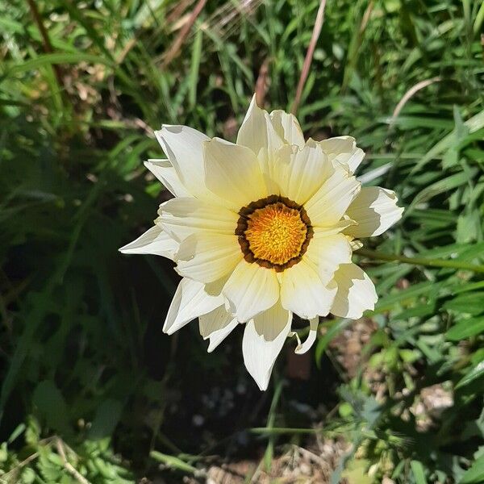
Quick one: depth of the gazania flower at (263, 232)? In mm, please. Answer: 248
What's the range from the camera to the white petal at (264, 342)? In mm, please. Answer: 247
The dark brown ring at (245, 227): more than 160 millimeters from the lens or not? Return a boolean. Answer: True
